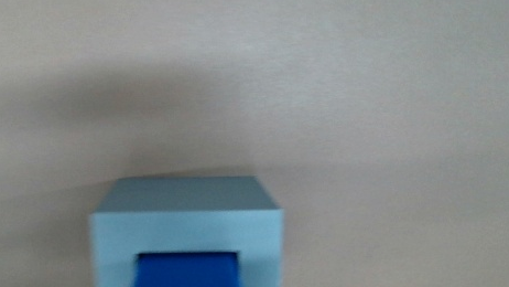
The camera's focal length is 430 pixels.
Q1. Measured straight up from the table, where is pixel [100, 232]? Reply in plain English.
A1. Its height is 0.076 metres.

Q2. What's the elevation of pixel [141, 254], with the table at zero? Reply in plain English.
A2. It's 0.078 metres up.

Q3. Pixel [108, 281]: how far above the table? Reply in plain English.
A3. Its height is 0.076 metres.

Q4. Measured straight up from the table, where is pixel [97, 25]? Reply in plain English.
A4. It's 0.000 metres up.

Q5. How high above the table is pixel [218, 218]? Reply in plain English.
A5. It's 0.081 metres up.

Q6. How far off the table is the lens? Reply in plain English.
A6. The camera is at 0.276 metres.

